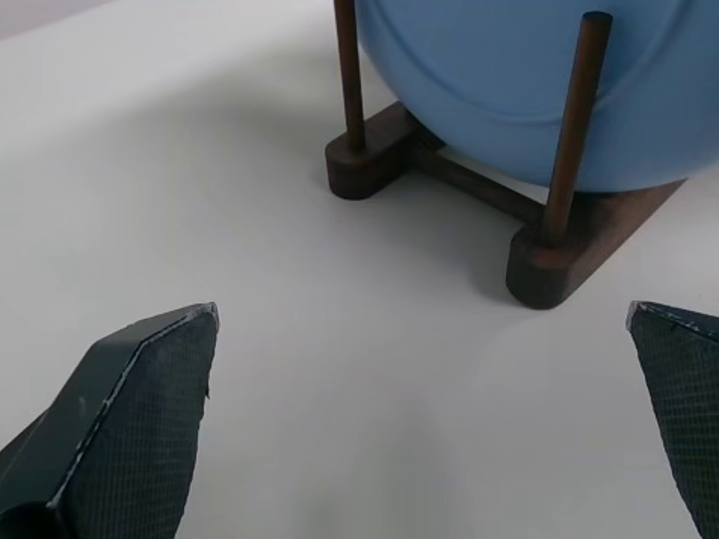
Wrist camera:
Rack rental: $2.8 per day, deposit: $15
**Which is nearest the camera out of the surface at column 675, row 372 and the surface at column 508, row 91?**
surface at column 675, row 372

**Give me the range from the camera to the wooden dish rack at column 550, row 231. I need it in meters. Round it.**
0.19

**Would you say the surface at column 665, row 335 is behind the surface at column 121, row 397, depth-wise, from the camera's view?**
Yep

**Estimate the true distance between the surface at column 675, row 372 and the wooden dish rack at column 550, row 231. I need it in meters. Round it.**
0.11

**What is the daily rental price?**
The rental price is $2.8 per day.

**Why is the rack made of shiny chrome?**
It isn't; it looks like dark wood.

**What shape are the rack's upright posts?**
Thin, round rods

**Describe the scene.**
A dark wooden rack stands on a white surface, holding a large blue item with a rounded edge. Two dark gripper fingers with textured inner faces show at the lower left and right. The surface between them is empty.

